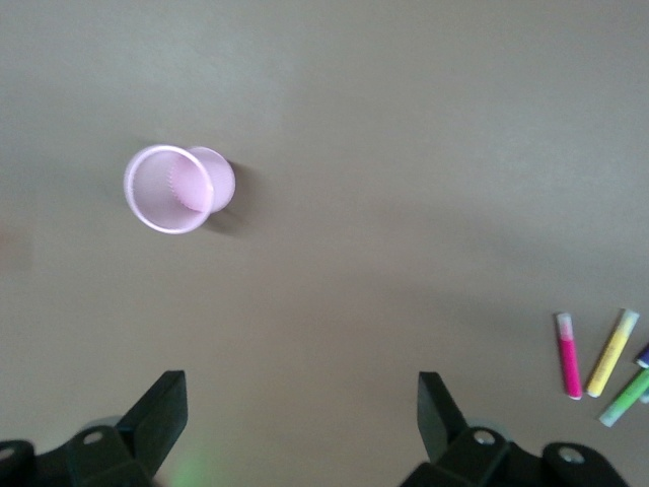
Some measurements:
1. Find a pink marker. Give the pixel, then the depth in inches. Don't guess: give "unknown" if it isn't shown.
(568,355), 20.9 inches
2. Locate a pink cup and estimate the distance from the camera (inches). Don't guess: give "unknown" if it isn't shown.
(177,189), 19.2 inches
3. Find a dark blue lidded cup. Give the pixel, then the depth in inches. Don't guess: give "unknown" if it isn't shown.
unknown
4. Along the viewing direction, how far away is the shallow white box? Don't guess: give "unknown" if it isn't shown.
unknown
